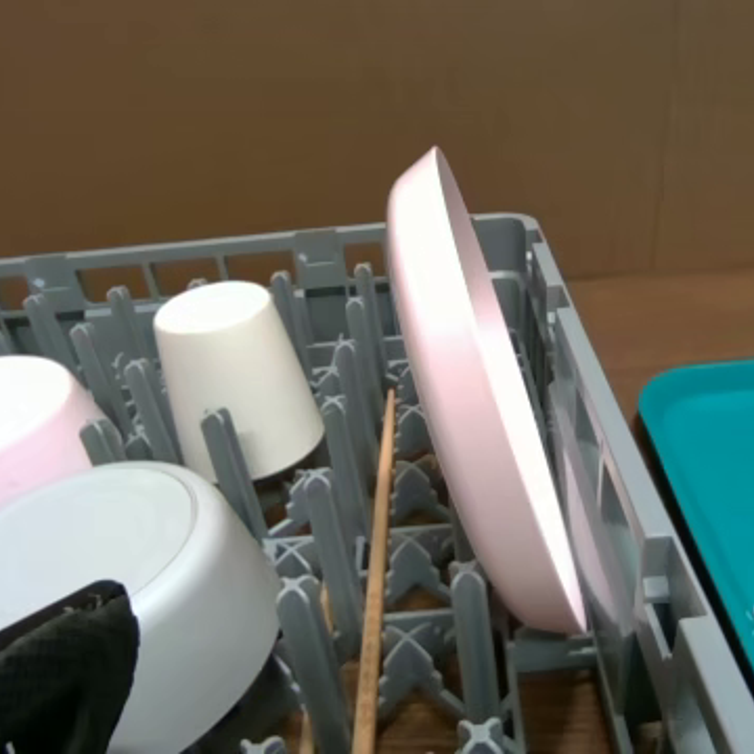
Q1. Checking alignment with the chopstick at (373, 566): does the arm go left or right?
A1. Left.

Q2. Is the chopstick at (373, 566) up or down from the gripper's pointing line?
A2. Down.

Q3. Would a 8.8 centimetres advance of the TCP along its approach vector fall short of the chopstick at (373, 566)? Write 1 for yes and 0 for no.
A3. 1

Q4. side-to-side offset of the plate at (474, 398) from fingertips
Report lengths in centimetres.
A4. 0.3 centimetres to the right.

